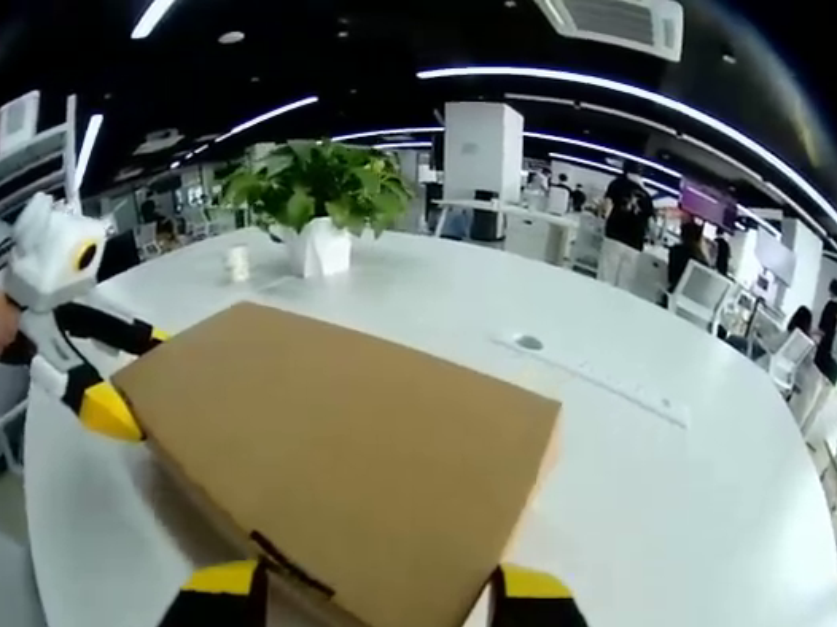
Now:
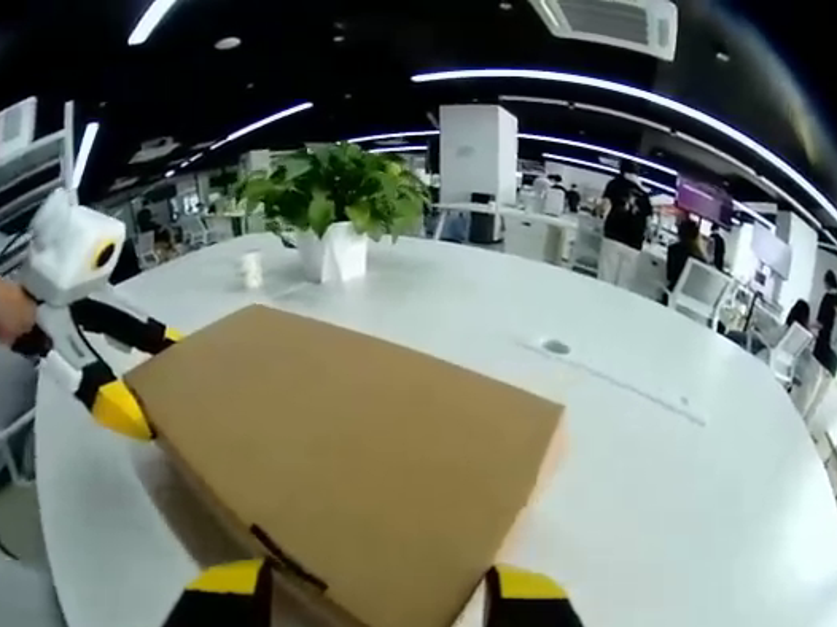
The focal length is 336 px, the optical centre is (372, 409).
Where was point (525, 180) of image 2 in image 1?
[530, 179]
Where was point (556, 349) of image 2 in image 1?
[530, 345]
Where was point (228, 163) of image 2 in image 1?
[233, 155]
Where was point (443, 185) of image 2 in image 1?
[446, 181]
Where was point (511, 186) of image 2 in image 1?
[515, 185]
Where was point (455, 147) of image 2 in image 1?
[460, 144]
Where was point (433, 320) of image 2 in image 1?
[406, 315]
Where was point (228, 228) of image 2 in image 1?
[231, 220]
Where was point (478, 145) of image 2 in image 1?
[482, 143]
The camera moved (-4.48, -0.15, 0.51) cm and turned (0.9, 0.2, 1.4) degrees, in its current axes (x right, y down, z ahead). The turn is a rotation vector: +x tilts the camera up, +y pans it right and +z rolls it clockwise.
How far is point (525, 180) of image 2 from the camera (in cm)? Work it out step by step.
Match in image 1: (530, 179)
Lens distortion: too large to triangulate
Depth by eye ≈ 495.7 cm
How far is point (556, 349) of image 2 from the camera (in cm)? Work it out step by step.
Match in image 1: (530, 345)
Lens distortion: too large to triangulate
Depth by eye ≈ 41.0 cm
